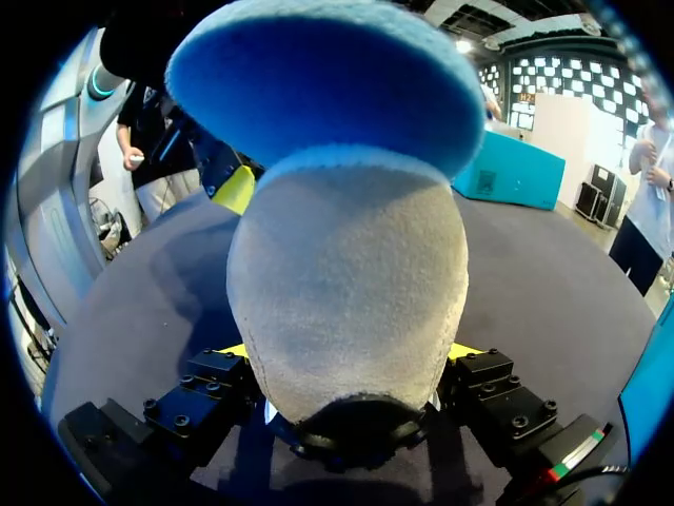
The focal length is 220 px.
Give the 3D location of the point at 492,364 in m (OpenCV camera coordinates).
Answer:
(0.052, 0.039, 0.064)

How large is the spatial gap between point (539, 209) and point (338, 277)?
1.872ft

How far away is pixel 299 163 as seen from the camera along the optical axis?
0.155 ft

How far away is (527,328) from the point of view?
13.6 centimetres

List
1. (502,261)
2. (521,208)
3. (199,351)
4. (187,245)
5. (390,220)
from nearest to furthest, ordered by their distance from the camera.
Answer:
1. (390,220)
2. (199,351)
3. (502,261)
4. (187,245)
5. (521,208)

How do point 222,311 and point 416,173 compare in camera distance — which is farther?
point 222,311

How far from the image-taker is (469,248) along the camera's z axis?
9.19 inches

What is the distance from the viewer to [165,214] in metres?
0.344

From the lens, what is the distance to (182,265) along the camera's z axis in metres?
0.205

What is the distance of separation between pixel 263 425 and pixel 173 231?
337 mm

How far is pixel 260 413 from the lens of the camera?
0.307ft

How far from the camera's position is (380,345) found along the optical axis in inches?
2.01

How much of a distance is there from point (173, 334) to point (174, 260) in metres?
0.126

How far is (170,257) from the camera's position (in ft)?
0.713

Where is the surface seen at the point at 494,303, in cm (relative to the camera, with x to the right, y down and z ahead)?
(12.5, 3.8, 16.3)

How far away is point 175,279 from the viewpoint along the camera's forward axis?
0.184 meters

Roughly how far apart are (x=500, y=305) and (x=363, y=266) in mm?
176

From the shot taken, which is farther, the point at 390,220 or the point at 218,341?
the point at 218,341

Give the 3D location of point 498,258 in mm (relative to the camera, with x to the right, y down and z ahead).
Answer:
(170, 0, 217)

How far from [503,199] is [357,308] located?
46.8cm

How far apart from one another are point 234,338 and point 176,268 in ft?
0.474

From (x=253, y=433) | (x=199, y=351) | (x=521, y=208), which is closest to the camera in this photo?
(x=253, y=433)

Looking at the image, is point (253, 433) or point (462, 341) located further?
point (462, 341)
